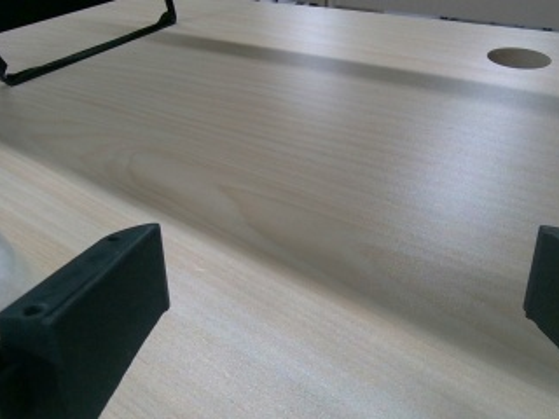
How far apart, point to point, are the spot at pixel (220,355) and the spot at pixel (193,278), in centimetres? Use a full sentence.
The spot at pixel (193,278) lies at a distance from the spot at pixel (220,355) of about 4.2 cm.
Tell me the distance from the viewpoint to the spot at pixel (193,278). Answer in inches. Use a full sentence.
The distance from the camera to the spot at pixel (193,278) is 6.9 in.
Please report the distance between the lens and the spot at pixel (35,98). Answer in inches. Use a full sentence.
The distance between the lens and the spot at pixel (35,98) is 13.4 in.
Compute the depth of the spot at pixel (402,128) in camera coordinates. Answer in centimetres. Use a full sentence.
The spot at pixel (402,128) appears at a camera distance of 25.2 cm.
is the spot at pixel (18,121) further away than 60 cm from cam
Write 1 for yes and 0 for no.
0
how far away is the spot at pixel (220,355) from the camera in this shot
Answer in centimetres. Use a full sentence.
Seen from the camera, the spot at pixel (220,355) lies at a depth of 14.7 cm.
